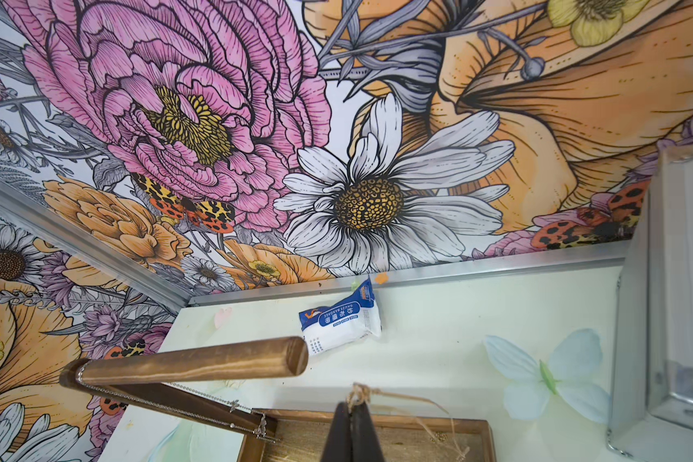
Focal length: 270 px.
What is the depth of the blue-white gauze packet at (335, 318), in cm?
41.9
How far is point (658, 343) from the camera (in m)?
0.136
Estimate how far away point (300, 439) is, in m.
0.363
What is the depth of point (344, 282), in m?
0.501
